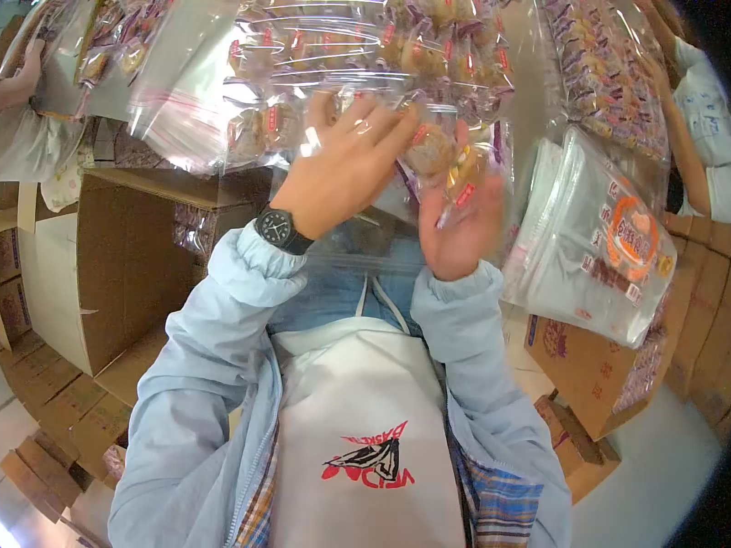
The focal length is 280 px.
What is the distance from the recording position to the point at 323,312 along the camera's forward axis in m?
0.427

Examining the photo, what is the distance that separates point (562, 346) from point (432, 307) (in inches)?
34.52

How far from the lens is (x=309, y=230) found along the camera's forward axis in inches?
9.76

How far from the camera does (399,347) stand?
38.1 centimetres

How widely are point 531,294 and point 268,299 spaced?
0.332 m

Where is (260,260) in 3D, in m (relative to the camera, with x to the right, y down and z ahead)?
(-0.092, -0.012, 0.235)

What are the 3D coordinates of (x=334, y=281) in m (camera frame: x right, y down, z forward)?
(-0.049, 0.013, 0.448)

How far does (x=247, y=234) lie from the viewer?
0.240 metres

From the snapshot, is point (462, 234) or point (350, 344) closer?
point (462, 234)

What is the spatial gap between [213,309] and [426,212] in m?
0.238

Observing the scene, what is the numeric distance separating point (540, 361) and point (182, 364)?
1201mm

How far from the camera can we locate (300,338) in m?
0.436

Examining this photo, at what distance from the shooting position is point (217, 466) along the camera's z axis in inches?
6.99

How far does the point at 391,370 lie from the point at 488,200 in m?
0.240

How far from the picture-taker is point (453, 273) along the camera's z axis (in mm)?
263

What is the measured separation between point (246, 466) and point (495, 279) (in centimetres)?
30.2

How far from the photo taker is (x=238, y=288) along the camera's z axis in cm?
23.6

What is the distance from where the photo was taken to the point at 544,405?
3.870ft

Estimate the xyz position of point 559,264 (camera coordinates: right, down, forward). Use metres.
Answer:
(0.273, -0.012, 0.323)
